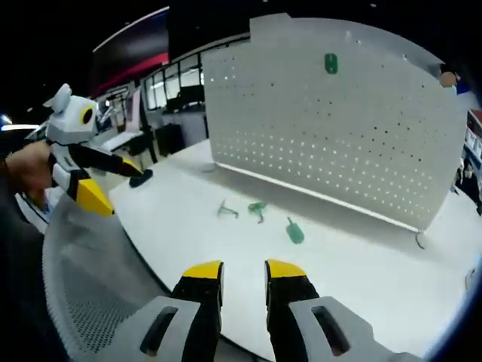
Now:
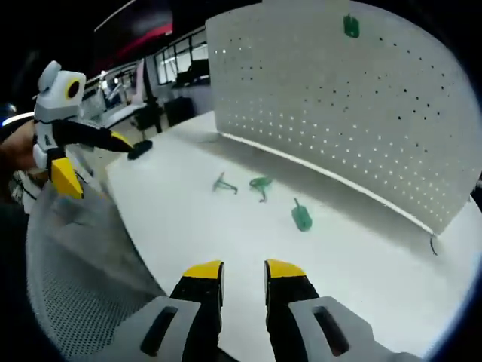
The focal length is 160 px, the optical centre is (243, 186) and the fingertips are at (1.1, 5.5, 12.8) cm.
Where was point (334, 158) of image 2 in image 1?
[319, 181]
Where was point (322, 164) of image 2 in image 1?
[310, 187]
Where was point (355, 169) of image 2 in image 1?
[338, 187]
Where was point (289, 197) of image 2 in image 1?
[283, 217]
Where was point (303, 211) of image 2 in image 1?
[296, 227]
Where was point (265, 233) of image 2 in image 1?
[264, 248]
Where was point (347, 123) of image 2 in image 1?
[328, 150]
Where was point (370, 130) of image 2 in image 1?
[348, 154]
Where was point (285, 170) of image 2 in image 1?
[278, 195]
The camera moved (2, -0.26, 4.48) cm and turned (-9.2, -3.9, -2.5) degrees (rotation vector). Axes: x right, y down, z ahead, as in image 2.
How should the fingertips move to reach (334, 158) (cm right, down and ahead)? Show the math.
In image 1: (319, 181)
Lens distortion: too large to triangulate
Depth by eye ≈ 28.5 cm
Right of the camera ≈ 18.3 cm
Down from the camera ≈ -5.6 cm
From the fingertips = (right, down, depth) - fingertips = (18.3, -5.6, 28.5) - (1.1, 5.5, 12.8) = (17.2, -11.1, 15.7) cm
Between the fingers? no
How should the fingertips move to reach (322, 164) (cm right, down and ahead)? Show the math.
In image 1: (310, 187)
Lens distortion: small
With the camera's turn undone = (310, 187) rotated by (9.2, 3.9, 2.5) degrees = (324, 164)
Parallax in x = 324 - 322 = 2 px, too small to triangulate
Depth by eye ≈ 31.1 cm
Right of the camera ≈ 16.9 cm
Down from the camera ≈ -4.6 cm
From the fingertips = (right, down, depth) - fingertips = (16.9, -4.6, 31.1) - (1.1, 5.5, 12.8) = (15.8, -10.1, 18.3) cm
Between the fingers? no
